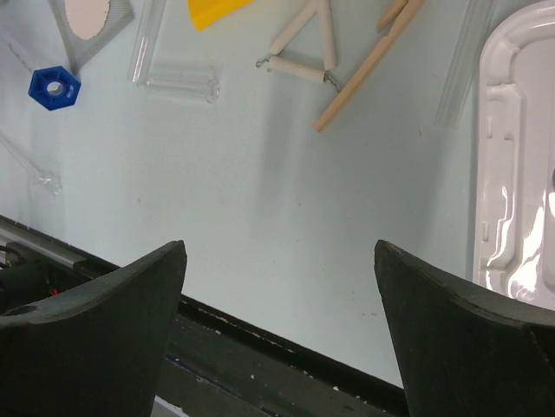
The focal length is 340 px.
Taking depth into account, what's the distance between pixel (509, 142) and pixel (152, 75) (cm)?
~34.6 cm
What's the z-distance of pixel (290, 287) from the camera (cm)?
~32.3 cm
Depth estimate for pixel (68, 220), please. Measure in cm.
~47.1 cm
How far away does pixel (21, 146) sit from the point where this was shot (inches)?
~19.8 in
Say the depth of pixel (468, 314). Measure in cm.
~7.4 cm
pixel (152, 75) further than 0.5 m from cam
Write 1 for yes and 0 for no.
0
